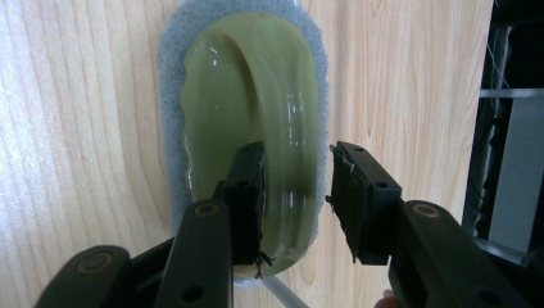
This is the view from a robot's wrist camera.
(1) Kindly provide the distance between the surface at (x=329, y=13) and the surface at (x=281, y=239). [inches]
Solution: ~6.2 in.
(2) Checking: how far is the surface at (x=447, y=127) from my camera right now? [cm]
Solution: ~29.7 cm.
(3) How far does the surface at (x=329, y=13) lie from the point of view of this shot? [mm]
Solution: ~187 mm.
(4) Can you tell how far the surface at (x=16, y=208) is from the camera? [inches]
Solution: ~4.7 in.
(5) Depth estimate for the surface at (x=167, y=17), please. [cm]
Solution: ~13.6 cm.
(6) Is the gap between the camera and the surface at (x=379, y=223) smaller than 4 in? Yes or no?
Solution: Yes.
